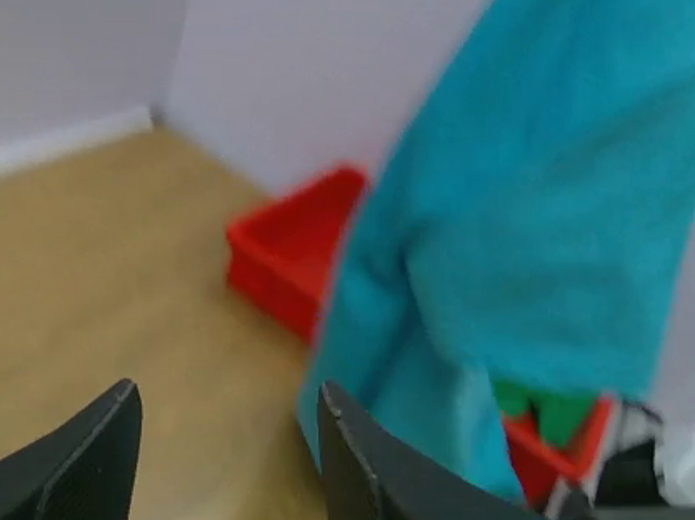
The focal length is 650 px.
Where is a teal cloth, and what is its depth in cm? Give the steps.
Pixel: (520, 232)
Opposite edges: (395, 150), (689, 227)
Size in pixels = √((689 - 395)² + (227 - 150)²) = 304 px
Real size ≈ 13.8 cm
Distance = focal length × real size / size in pixels = 650 × 13.8 / 304 = 29.5 cm
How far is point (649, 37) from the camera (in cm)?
26.4
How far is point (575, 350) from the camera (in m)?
0.323
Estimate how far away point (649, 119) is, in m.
0.272
